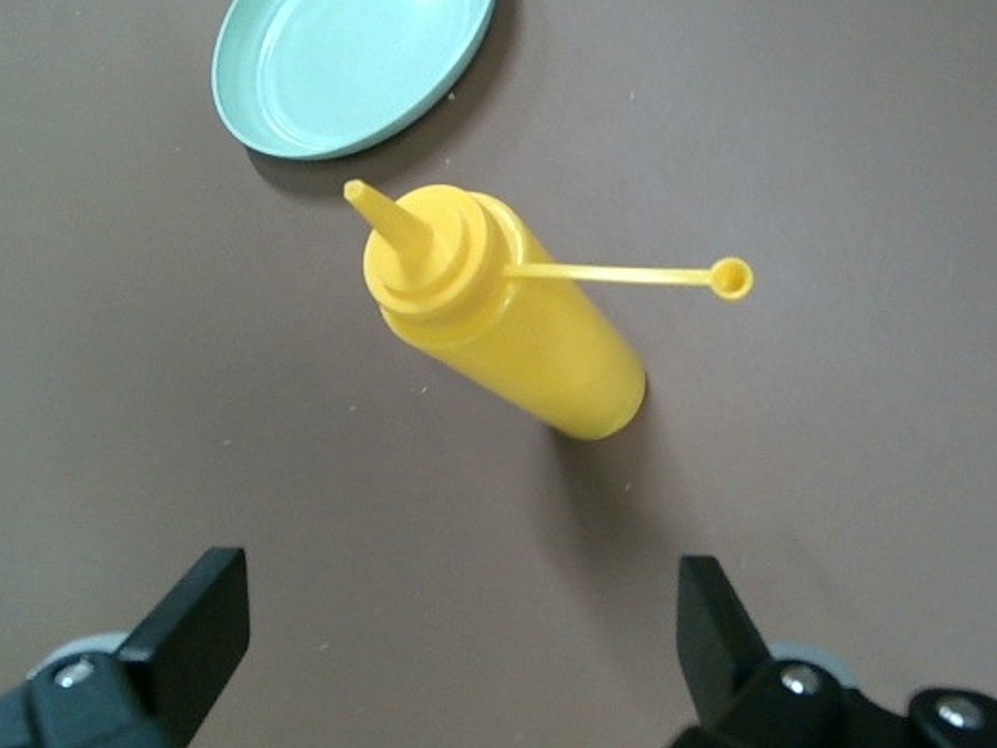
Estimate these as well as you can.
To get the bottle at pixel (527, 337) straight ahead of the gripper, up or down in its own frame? up
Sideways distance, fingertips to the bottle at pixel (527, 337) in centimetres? right 1.4
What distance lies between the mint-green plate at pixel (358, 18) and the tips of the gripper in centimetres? 38.9
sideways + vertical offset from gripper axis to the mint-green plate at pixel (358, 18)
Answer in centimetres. left 8.6; up 20.2
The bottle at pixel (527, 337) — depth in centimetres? 21.2
